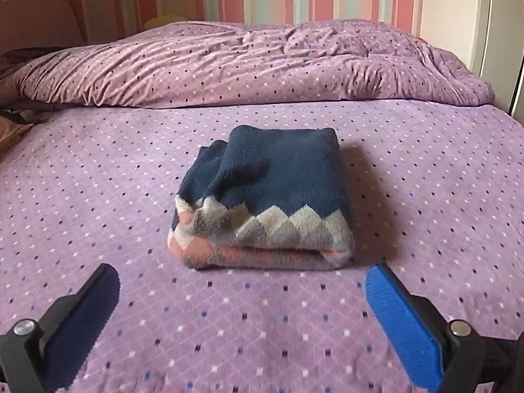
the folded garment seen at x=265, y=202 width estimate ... 26.4 cm
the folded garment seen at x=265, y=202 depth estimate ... 43.2 cm
